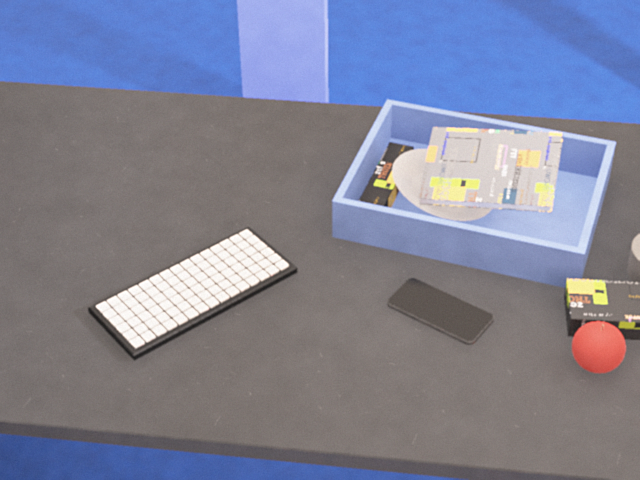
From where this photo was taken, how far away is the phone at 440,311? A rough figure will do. The phone at 440,311 sits about 1.8m away.
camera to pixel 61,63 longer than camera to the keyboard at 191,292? yes
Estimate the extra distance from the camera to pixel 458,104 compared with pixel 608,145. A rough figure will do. That's about 1.6m.
